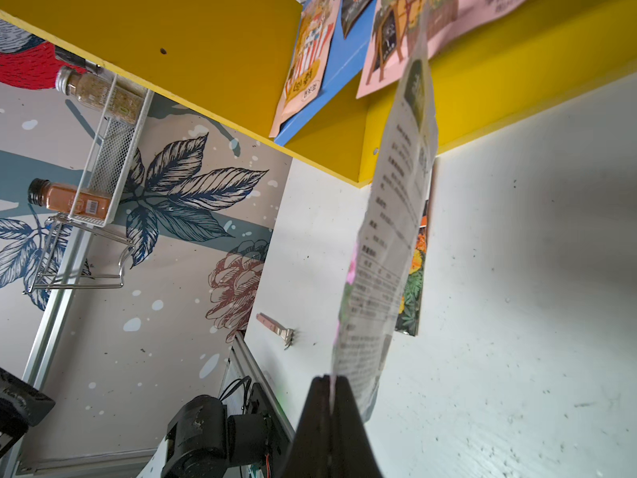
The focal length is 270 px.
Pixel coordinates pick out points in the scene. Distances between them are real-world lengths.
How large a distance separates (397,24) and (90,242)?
25.64 inches

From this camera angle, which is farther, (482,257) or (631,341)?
(482,257)

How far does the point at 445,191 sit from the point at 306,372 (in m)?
0.31

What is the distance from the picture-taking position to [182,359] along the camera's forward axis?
2.225 feet

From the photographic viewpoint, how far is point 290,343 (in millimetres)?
466

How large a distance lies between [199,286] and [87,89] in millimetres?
419

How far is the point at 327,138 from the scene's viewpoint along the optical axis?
36.4 centimetres

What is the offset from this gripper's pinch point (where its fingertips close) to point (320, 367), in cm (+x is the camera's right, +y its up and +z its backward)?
(0.0, -11.9, -28.2)

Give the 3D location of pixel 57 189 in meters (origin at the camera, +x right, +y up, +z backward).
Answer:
(-0.436, 0.077, -0.462)

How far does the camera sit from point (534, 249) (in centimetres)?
19.0

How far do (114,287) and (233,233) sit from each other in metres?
0.27

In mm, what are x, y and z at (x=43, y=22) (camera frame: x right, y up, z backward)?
(-227, 166, -227)

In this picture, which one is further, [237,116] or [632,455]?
[237,116]

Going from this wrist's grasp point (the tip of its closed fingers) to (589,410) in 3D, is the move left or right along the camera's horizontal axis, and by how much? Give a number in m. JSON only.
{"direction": "right", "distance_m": 0.153}

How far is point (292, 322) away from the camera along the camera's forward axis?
477 millimetres

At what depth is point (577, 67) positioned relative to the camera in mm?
187

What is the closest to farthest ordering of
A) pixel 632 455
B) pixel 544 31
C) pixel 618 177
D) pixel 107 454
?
pixel 632 455 < pixel 618 177 < pixel 544 31 < pixel 107 454

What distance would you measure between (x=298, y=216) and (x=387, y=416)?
15.08 inches

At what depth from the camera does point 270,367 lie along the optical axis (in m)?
0.51

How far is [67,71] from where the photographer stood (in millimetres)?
448

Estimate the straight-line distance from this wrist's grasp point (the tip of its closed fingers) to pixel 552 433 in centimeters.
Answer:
16.8

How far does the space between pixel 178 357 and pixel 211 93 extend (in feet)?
2.01

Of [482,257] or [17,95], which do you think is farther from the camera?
[17,95]

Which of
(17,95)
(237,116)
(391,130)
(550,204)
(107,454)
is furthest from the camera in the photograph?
(107,454)

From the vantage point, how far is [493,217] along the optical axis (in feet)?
0.72

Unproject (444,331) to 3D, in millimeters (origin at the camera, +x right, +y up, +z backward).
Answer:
(112, -76, -234)

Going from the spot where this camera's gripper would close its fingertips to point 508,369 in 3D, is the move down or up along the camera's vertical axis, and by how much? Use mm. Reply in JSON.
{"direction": "down", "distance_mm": 37}
